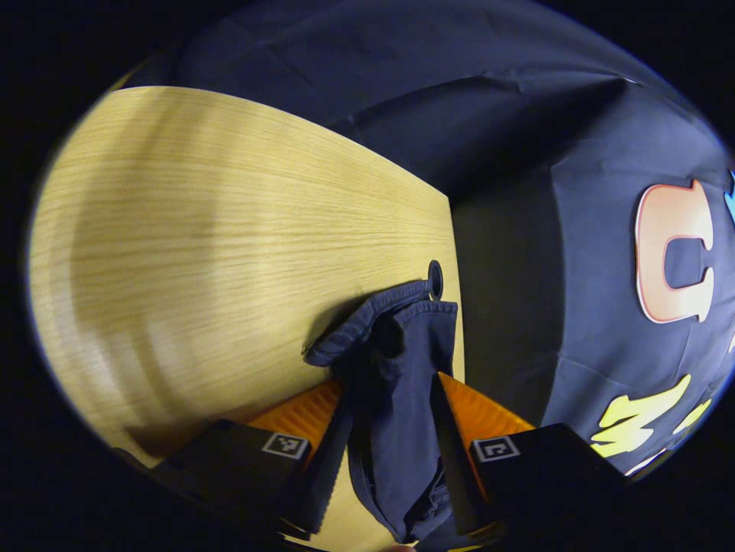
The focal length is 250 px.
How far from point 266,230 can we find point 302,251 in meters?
0.025

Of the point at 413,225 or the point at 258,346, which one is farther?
the point at 413,225

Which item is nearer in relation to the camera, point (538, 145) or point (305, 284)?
point (305, 284)

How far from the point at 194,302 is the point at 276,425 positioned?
64mm

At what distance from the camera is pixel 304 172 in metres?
0.130

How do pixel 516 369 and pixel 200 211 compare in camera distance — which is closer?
pixel 200 211

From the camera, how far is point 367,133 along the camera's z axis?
379 millimetres

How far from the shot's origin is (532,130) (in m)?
0.252

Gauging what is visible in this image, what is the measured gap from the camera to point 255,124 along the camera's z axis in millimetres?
98

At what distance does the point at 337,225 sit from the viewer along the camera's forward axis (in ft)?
0.503

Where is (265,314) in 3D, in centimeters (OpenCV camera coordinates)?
(-4.8, 2.0, 10.6)

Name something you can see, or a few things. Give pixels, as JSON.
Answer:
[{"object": "cuffs", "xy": [393, 337]}]

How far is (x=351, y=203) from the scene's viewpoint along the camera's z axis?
0.168 metres

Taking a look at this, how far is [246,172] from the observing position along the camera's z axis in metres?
0.098

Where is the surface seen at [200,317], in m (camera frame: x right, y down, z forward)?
(-0.067, 0.018, 0.080)

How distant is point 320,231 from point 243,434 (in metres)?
0.123

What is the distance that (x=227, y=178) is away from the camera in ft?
0.296

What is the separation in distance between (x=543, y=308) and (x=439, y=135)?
1.194 ft
